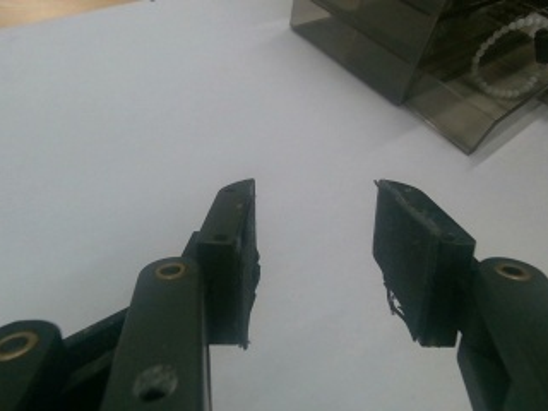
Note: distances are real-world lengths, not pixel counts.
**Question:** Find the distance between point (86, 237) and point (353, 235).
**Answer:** 136 millimetres

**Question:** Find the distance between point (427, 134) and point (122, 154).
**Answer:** 206 millimetres

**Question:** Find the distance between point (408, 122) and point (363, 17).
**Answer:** 84 millimetres

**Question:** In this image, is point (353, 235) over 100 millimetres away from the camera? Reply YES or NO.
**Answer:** YES

